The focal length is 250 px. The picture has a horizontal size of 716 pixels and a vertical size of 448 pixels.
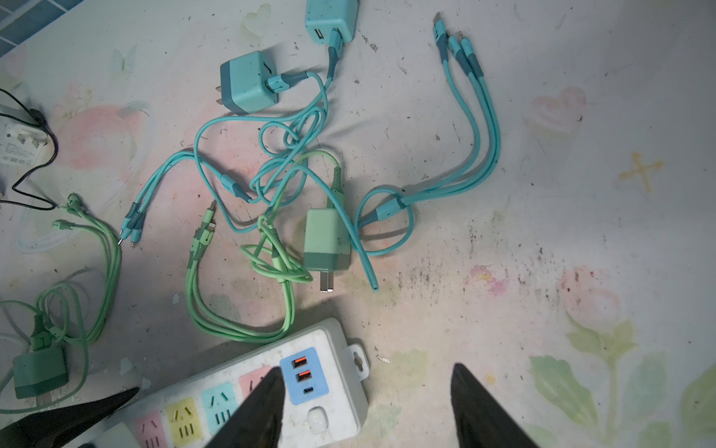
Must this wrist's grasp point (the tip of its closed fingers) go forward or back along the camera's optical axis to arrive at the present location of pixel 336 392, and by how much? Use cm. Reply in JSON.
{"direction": "forward", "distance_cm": 9.5}

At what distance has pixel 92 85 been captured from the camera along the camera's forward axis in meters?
0.328

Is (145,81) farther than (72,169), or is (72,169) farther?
(72,169)

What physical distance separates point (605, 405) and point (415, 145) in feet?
0.728

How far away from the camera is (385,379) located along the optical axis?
0.211 meters

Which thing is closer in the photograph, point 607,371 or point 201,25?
point 607,371

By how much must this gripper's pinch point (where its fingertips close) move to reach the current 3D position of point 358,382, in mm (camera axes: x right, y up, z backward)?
(-3, -64, -114)

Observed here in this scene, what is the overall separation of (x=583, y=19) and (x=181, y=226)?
40.2 centimetres

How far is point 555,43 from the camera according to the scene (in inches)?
7.66

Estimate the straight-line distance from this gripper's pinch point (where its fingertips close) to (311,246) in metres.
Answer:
0.111

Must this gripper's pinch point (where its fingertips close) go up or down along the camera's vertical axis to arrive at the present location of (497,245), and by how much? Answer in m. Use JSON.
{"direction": "up", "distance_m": 0.042}

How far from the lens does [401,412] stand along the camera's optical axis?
0.207 m

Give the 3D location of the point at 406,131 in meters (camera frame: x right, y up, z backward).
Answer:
(0.037, 0.083, -0.220)

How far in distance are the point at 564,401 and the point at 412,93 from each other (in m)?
0.251

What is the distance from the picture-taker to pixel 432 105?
0.215 meters

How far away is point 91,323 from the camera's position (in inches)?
11.91

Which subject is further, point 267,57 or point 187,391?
point 267,57

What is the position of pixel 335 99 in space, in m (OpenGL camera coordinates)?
(-0.027, 0.119, -0.239)

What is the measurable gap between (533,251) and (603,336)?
0.228 feet

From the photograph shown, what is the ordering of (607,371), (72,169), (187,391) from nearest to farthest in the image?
(607,371), (187,391), (72,169)

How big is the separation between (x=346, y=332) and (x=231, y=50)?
301 millimetres

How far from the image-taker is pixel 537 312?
18.7cm

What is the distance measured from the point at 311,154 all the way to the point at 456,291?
168 mm

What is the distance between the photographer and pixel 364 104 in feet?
0.758

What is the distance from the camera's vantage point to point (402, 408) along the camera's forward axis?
0.678 feet

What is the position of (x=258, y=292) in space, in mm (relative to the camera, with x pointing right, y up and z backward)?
(-103, -54, -247)

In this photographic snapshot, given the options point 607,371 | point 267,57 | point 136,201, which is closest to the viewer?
point 607,371
